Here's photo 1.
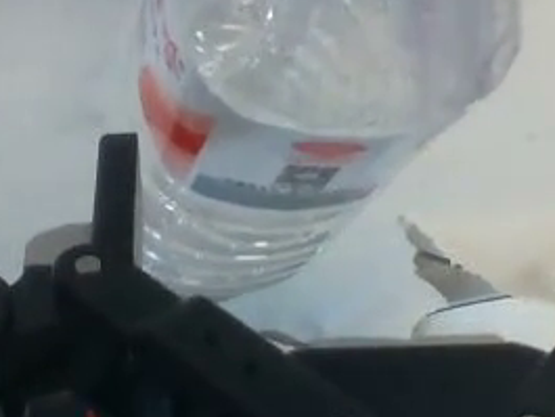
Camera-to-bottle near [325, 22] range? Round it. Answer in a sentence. In this image, the depth of the bottle near [325, 22] is roughly 8 inches.
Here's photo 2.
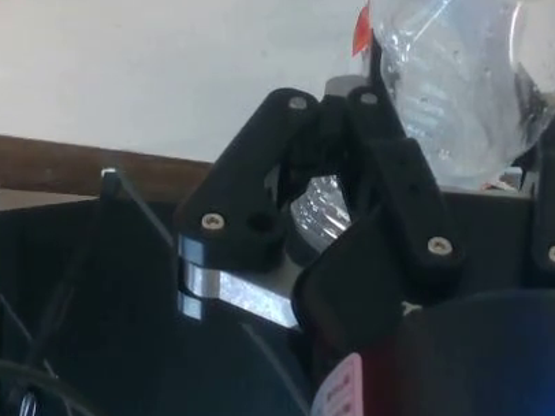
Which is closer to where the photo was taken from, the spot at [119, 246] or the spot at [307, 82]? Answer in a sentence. Between the spot at [119, 246] and the spot at [307, 82], the one more in the foreground is the spot at [307, 82].
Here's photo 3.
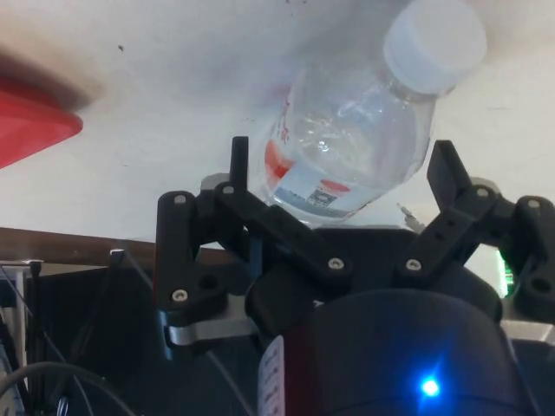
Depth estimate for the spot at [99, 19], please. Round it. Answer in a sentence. Seen from the camera, the spot at [99, 19] lies at a depth of 8 inches.
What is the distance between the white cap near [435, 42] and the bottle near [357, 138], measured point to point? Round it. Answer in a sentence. The 3D distance between the white cap near [435, 42] and the bottle near [357, 138] comes to 2 inches.
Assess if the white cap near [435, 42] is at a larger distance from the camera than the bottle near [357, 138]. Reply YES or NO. NO
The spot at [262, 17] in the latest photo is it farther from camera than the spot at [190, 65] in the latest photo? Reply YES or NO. NO
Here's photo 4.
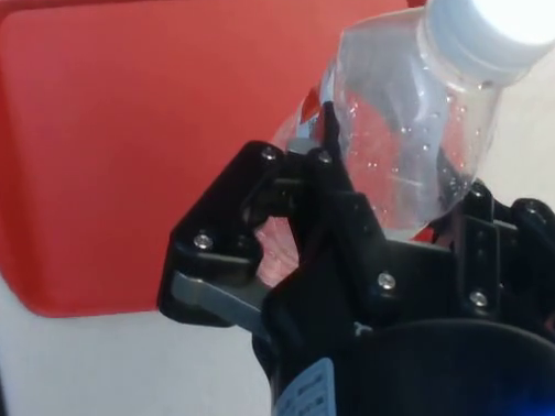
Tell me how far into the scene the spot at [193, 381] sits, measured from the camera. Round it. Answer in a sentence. The spot at [193, 381] lies at roughly 24 inches from the camera.
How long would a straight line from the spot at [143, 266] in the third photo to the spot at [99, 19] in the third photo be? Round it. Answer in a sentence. The spot at [143, 266] in the third photo and the spot at [99, 19] in the third photo sit about 50 inches from each other.
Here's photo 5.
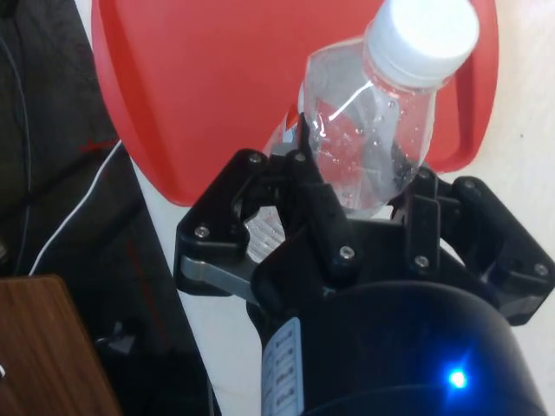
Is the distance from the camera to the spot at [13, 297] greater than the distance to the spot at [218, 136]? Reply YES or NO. YES
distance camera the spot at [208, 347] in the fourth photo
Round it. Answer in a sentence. The camera sees the spot at [208, 347] in the fourth photo at a depth of 24 inches.
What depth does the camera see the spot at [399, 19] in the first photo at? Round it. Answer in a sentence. The distance between the lens and the spot at [399, 19] in the first photo is 8 inches.
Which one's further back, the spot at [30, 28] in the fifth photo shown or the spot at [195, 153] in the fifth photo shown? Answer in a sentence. Comparing how far the spot at [30, 28] in the fifth photo shown and the spot at [195, 153] in the fifth photo shown are from the camera, the farther is the spot at [30, 28] in the fifth photo shown.
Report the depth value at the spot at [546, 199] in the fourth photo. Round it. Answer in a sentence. In camera coordinates, the spot at [546, 199] in the fourth photo has a depth of 23 inches.
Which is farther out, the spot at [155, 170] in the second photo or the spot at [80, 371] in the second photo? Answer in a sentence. Of the pair the spot at [155, 170] in the second photo and the spot at [80, 371] in the second photo, the one farther out is the spot at [80, 371] in the second photo.
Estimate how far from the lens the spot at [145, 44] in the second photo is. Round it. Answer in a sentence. The distance from the camera to the spot at [145, 44] in the second photo is 17 inches.
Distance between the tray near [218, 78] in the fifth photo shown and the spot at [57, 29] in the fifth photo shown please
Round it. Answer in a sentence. From the tray near [218, 78] in the fifth photo shown to the spot at [57, 29] in the fifth photo shown it is 41 inches.
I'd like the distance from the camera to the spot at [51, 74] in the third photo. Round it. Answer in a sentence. The camera depth at the spot at [51, 74] in the third photo is 10 inches.
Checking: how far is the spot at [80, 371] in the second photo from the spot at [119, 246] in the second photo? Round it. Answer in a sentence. The distance separating the spot at [80, 371] in the second photo and the spot at [119, 246] in the second photo is roughly 11 inches.
